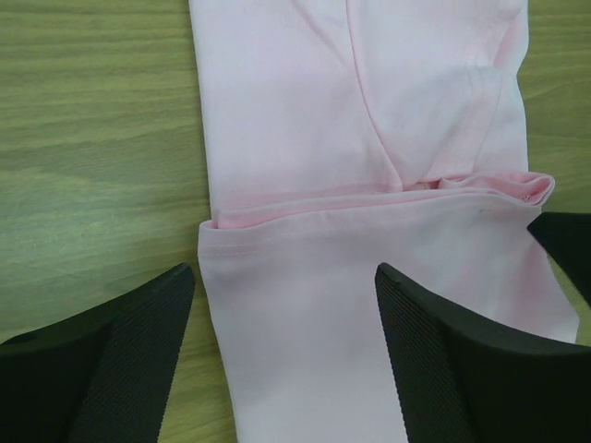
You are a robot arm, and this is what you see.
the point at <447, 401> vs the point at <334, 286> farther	The point at <334, 286>.
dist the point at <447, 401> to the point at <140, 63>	21.2 centimetres.
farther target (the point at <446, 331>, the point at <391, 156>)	The point at <391, 156>.
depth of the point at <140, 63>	19.8 centimetres.
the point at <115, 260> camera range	19.7 centimetres.
